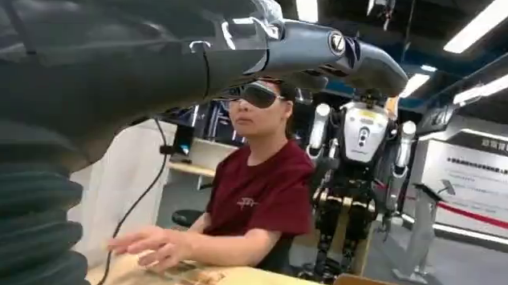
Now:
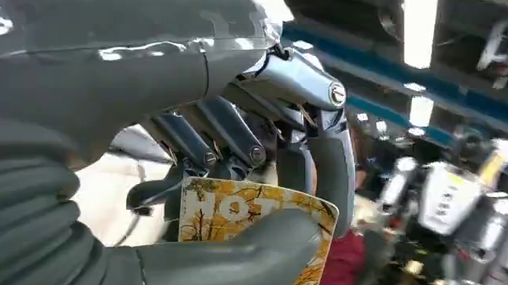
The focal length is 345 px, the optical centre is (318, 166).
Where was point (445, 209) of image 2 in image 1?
[363, 140]
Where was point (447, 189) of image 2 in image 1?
[361, 123]
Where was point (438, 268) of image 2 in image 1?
[368, 191]
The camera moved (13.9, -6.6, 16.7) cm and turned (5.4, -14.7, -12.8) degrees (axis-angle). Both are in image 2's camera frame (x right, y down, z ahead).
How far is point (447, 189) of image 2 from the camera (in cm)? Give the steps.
In image 1: (361, 123)
Lens distortion: small
Corrected for the turn = (361, 123) rotated by (-5.4, 14.7, 12.8) degrees = (460, 175)
Shift in y = 175 - 189 = -14 px
Pixels from centre = 175 - 166 = 9 px
Depth = (focal length * move down - pixels from centre * move ahead) / shift = (345 * (-6.6) - 9 * 16.7) / (-14) = (-2277 - 150.3) / (-14) = -2427.3 / (-14) = 173.4 cm
